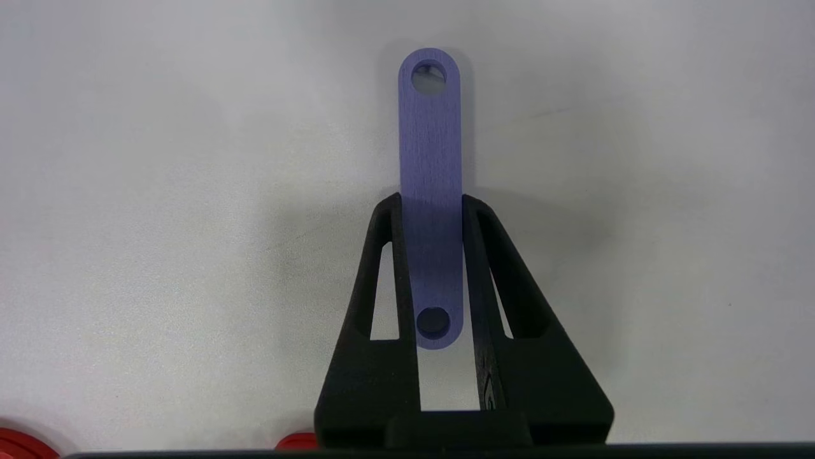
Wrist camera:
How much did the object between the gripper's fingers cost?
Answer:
Can't tell from the photo.
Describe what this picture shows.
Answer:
A black two-fingered gripper is around a flat purple strip with rounded ends and a hole at each end, above a pale surface, with parts of red objects at the bottom edge.
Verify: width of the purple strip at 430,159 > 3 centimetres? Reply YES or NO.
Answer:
NO
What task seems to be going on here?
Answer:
The gripper seems to be picking up or placing a purple strip.
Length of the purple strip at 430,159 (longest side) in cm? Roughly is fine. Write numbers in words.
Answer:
nine centimetres
